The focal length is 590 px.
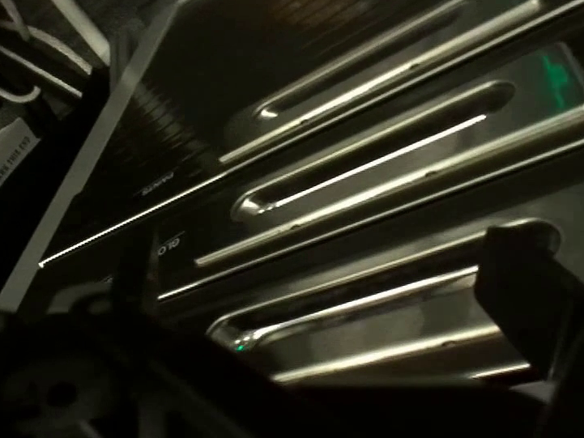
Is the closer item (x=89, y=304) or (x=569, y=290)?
(x=89, y=304)

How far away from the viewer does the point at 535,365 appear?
0.468ft

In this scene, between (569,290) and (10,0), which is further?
(10,0)

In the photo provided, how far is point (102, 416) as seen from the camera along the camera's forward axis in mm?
112

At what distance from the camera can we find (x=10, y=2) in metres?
1.258

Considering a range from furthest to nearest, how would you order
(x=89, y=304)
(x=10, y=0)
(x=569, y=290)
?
1. (x=10, y=0)
2. (x=569, y=290)
3. (x=89, y=304)

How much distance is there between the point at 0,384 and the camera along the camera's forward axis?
0.087 meters

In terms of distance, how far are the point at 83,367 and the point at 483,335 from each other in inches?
6.14

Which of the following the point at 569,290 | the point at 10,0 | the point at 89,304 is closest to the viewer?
the point at 89,304

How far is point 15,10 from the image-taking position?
1272 mm

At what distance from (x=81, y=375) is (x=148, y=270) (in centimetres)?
2.8

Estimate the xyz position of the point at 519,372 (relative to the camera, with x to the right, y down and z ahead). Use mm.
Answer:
(74, 51, 208)

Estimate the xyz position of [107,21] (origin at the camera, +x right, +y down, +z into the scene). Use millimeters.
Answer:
(-413, -443, 1289)

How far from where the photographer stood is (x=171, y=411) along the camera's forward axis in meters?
0.093

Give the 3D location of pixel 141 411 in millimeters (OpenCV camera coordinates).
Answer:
(-25, 32, 96)

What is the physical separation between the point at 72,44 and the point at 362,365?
1305 millimetres

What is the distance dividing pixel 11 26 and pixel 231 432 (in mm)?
1459

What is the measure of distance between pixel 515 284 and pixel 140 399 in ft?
0.317

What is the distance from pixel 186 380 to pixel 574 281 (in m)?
0.092

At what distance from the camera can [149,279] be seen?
126mm

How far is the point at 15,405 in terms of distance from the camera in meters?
0.097

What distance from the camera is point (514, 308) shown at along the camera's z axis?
0.151 metres
